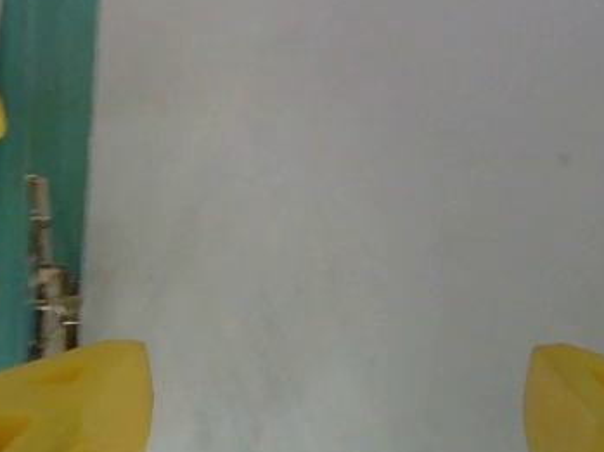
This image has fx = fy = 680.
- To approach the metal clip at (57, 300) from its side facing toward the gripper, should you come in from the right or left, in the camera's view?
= right
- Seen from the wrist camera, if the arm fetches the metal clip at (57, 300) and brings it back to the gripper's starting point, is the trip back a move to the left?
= no
